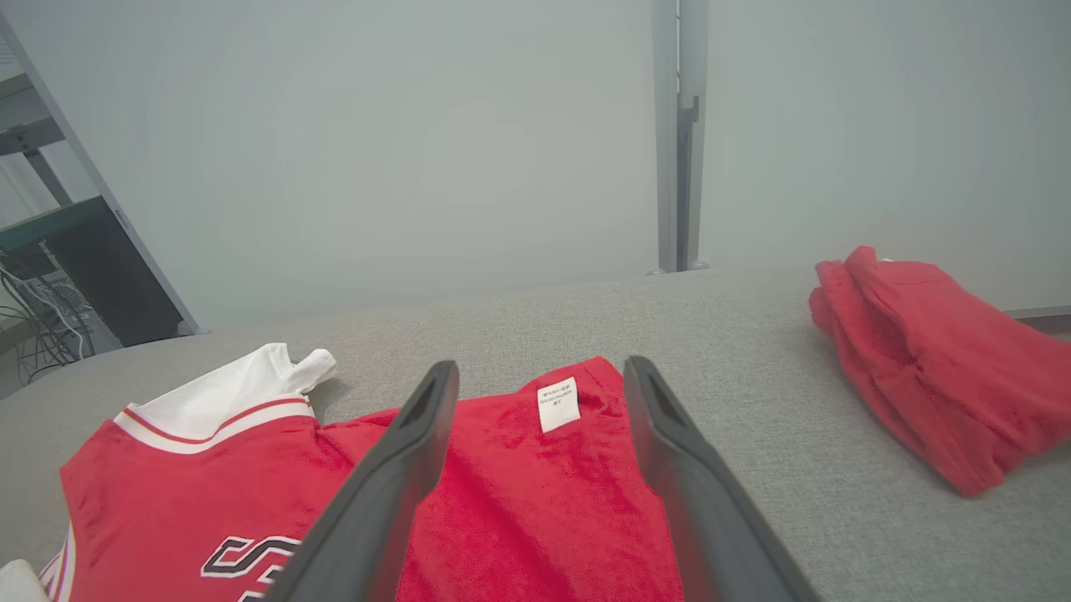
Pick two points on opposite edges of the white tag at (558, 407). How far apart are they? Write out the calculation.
Physical size ≈ 2.7 cm
Edges: (555, 383), (561, 425)
Size in pixels = √((561 − 555)² + (425 − 383)²) = 42 px
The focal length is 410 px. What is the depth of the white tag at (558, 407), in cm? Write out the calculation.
Depth = focal length × physical size / size in pixels = 410 × 2.7 / 42 = 26.4 cm
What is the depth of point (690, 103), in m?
0.59
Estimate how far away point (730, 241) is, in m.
0.69
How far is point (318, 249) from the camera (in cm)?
73.8
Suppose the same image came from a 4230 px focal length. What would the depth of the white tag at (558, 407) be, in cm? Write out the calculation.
Depth = focal length × physical size / size in pixels = 4230 × 2.7 / 42 = 271.9 cm
